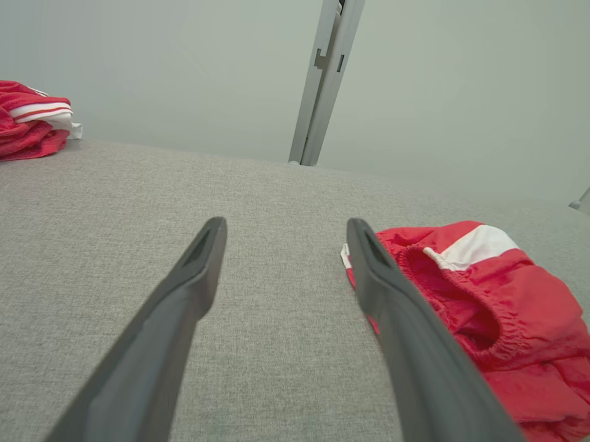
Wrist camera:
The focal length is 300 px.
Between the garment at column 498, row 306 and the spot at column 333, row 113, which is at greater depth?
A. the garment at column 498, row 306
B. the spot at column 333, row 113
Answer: B. the spot at column 333, row 113
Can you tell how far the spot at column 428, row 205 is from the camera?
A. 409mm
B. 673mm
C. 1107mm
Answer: A. 409mm
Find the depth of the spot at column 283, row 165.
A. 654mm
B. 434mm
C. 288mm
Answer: B. 434mm
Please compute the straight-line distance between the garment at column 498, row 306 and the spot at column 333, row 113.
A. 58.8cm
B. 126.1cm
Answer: A. 58.8cm
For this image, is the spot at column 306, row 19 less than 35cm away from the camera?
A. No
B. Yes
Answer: A. No
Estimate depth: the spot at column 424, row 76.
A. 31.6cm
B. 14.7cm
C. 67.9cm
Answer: C. 67.9cm
